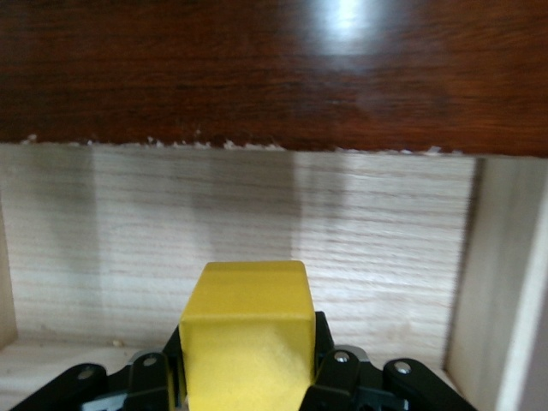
### Work out how far the yellow block @ (x=248, y=334) is from the camera's viewpoint. [inches] Return JSON.
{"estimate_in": 4.9}

### Work out how far the surface at (x=386, y=128) is from the camera's viewpoint. [inches] Return JSON.
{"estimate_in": 4.5}

### Work out how far the surface at (x=185, y=73) is from the camera's viewpoint. [inches] Return JSON.
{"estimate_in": 4.5}

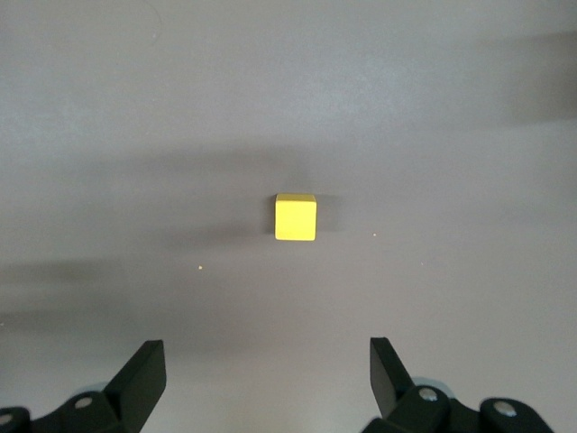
### Work out how far the surface at (x=561, y=234) is from the camera's viewpoint. [inches] Return JSON.
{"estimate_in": 18.8}

### Work out how far the block @ (x=297, y=217) is from the camera's viewpoint. [inches] Return JSON.
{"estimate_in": 16.7}

### Work out how far the surface at (x=475, y=370) is from the camera's viewpoint. [inches] Return JSON.
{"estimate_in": 21.1}

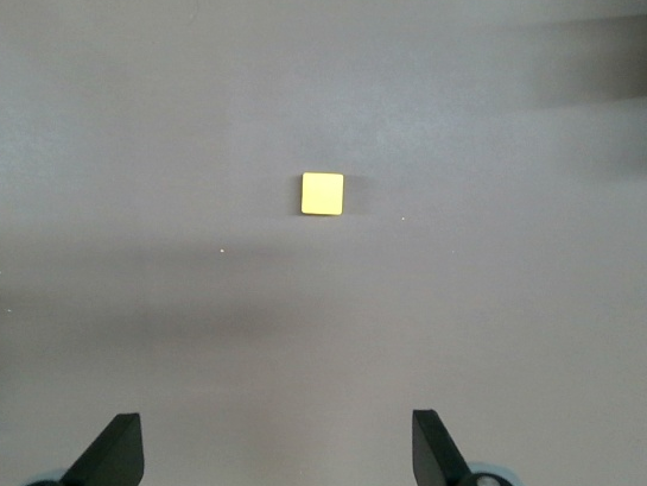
### Work out how far the block @ (x=322, y=193) is from the camera's viewpoint. [inches] Return JSON.
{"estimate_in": 22.2}

### Work out how far the surface at (x=221, y=168) is from the camera's viewpoint. [inches] Return JSON.
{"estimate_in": 23.8}

### Work out how far the surface at (x=0, y=405) is from the camera's viewpoint. [inches] Return JSON.
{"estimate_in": 25.6}

